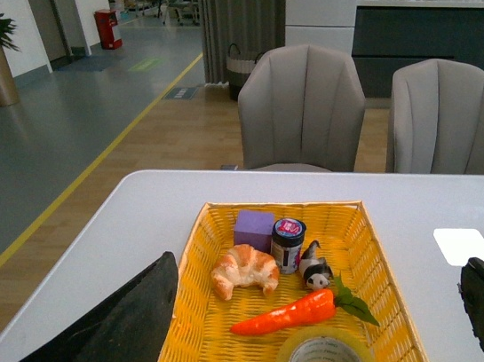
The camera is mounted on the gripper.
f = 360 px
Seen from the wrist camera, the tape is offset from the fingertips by 5.0 cm right.
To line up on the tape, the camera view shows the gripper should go down.
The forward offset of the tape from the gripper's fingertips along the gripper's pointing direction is 18.5 cm.
